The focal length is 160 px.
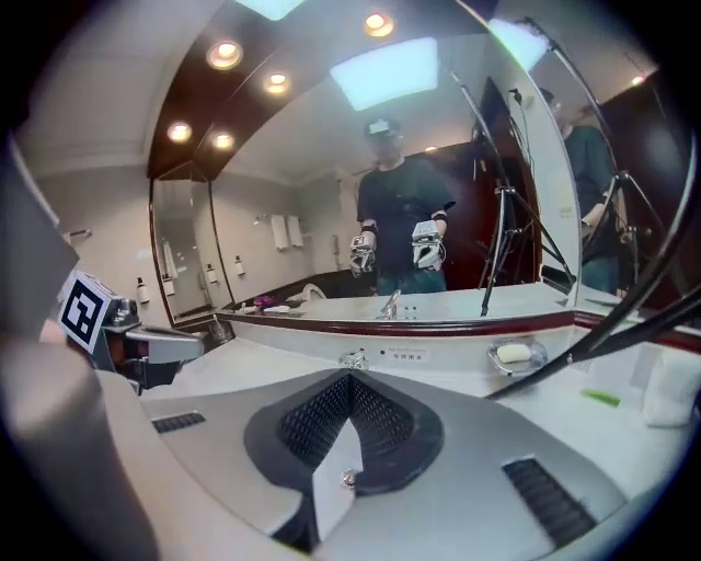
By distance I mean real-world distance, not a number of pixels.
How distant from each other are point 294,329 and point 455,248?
1.335m

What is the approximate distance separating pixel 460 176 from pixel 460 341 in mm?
1528

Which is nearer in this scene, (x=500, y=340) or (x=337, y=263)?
(x=500, y=340)

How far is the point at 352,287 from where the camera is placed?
6.796ft

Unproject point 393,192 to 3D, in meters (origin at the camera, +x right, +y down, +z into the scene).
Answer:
(0.213, -0.477, 0.782)

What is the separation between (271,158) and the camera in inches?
55.80

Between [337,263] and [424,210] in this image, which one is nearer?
[424,210]

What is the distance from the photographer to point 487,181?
1055 mm

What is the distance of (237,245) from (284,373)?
1.335 m

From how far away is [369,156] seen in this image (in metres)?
1.677

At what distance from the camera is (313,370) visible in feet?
1.384

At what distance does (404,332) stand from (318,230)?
1914 millimetres

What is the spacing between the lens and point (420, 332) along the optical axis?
1.026ft

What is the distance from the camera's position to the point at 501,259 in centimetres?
36.2

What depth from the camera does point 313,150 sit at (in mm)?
1515

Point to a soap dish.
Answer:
(513,354)

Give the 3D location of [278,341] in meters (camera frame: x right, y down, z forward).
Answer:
(-0.267, 0.208, 0.547)

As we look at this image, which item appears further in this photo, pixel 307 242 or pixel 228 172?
pixel 307 242
